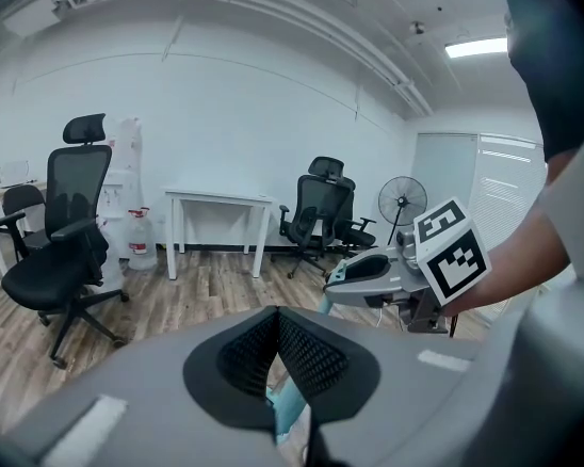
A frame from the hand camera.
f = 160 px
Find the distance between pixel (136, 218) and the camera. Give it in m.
0.96
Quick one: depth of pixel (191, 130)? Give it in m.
1.16
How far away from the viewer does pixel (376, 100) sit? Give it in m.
1.91
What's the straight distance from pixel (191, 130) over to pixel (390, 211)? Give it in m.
2.80
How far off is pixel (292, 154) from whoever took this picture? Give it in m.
1.67
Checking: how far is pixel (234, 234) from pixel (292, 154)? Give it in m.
1.09
